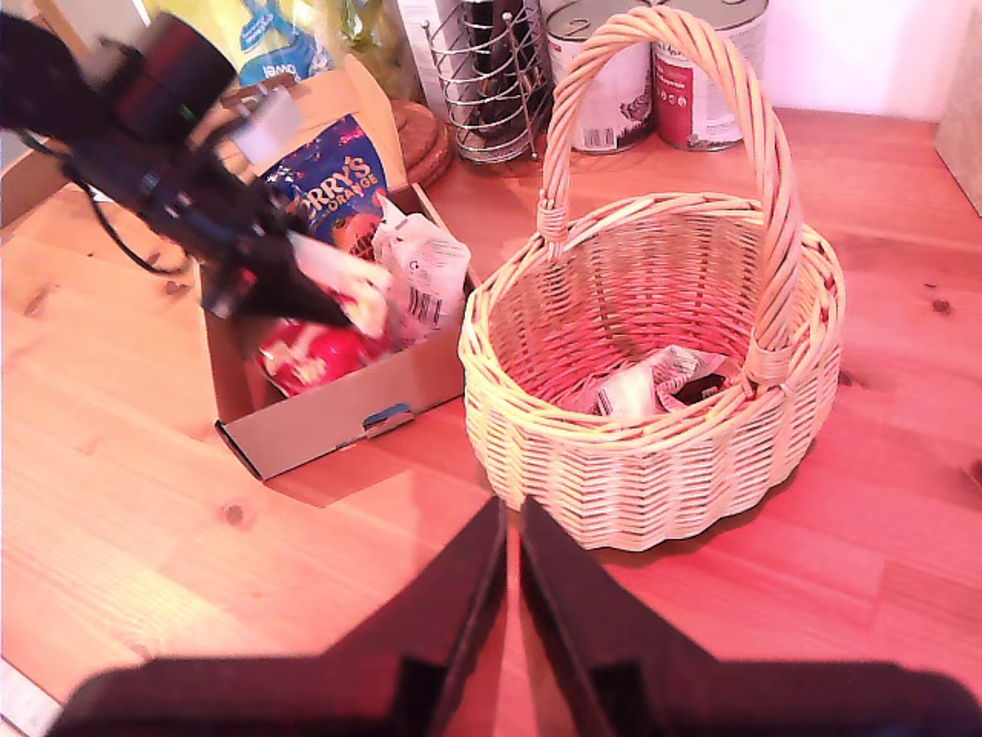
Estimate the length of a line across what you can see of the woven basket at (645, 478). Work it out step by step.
Physical span ~ 18.7 cm
Edge pixels: (531, 237), (840, 364)
Apparent span = sqrt((840 - 531)**2 + (364 - 237)**2) = 334 px
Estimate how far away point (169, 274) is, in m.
0.690
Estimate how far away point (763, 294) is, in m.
0.301
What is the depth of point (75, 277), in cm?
73.9
